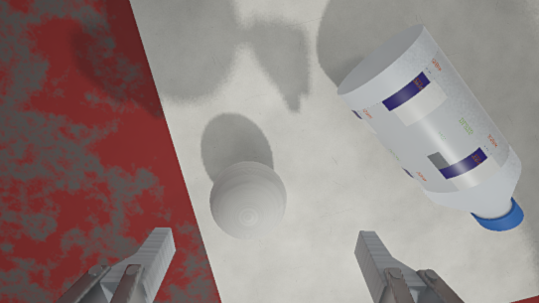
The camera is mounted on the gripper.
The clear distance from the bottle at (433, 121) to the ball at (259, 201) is 3 in.
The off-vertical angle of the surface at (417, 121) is 60°.
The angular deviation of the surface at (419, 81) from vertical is 84°.
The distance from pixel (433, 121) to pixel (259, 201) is 5 in.
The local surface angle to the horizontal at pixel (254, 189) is 38°.
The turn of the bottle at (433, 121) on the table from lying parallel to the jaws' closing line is 44°.
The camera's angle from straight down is 13°.
